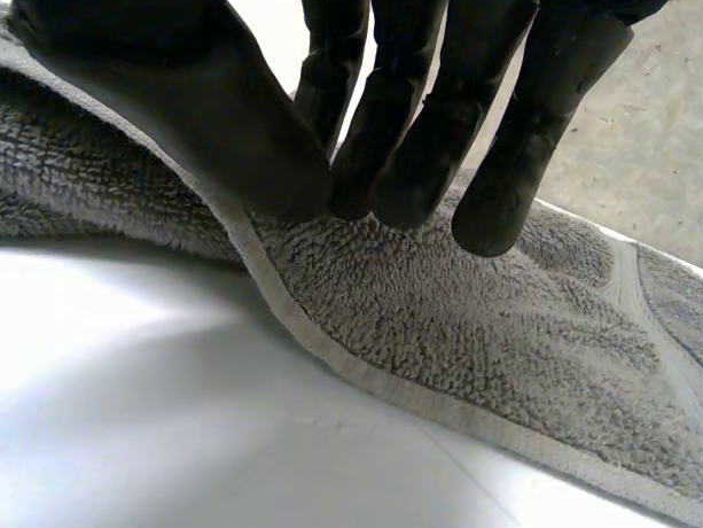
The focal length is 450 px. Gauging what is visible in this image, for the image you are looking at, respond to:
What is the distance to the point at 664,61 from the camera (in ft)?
1.706

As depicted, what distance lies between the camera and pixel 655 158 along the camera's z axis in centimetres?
53.3

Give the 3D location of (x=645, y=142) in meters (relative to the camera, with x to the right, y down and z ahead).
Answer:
(0.351, -0.145, 0.539)

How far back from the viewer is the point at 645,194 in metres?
0.543

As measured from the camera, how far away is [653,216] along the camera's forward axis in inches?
21.22

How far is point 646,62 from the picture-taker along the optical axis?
0.532m

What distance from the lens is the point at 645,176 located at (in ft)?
1.778

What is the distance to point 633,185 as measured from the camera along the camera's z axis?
0.550 meters

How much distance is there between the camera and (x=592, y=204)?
0.586 meters

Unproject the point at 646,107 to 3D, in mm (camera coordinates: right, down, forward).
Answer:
(351, -187, 536)

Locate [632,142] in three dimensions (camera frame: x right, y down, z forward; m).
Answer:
(0.342, -0.148, 0.548)

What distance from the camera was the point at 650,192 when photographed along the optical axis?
21.19 inches
